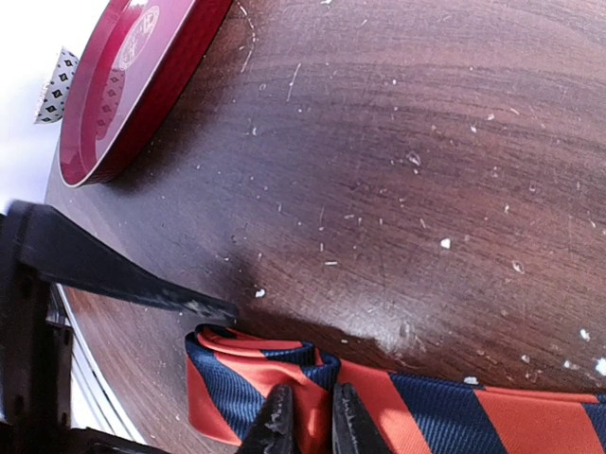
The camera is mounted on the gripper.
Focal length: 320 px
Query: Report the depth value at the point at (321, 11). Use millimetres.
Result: Approximately 124 millimetres.
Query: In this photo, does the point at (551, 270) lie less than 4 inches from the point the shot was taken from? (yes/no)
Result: Yes.
